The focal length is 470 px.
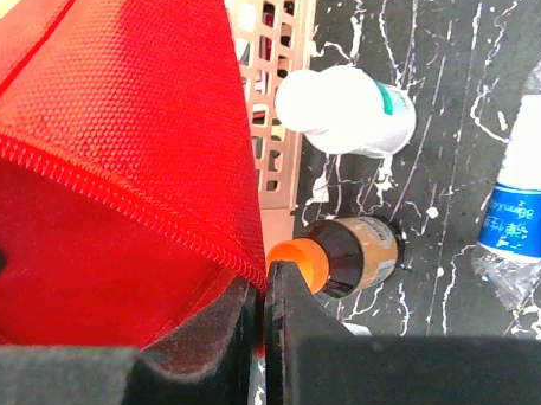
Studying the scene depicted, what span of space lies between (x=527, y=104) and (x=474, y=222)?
7.2 centimetres

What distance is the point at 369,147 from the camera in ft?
0.838

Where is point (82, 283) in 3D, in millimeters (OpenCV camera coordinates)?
(-68, 29, 169)

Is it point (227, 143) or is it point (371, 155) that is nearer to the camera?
point (227, 143)

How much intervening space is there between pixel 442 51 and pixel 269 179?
13.3 centimetres

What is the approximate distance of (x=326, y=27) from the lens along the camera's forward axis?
0.321 metres

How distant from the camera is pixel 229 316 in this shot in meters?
0.095

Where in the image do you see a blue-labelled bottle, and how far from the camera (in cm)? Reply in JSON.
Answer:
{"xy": [528, 206], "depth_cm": 22.2}

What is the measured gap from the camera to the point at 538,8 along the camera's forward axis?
0.243 metres

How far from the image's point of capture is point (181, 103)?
114mm

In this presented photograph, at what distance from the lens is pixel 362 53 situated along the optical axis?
1.000 feet

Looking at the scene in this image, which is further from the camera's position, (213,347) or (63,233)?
(63,233)

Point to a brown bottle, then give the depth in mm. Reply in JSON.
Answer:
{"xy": [360, 256], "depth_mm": 242}

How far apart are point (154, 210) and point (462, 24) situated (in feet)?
0.777

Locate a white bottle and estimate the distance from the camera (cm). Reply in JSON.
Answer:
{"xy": [345, 111], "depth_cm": 22.3}

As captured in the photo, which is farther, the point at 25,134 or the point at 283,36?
the point at 283,36

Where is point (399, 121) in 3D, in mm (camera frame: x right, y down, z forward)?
(73, -46, 262)

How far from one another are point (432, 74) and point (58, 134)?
0.237 meters

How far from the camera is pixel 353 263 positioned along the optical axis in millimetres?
239

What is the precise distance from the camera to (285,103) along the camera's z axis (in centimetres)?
22.0
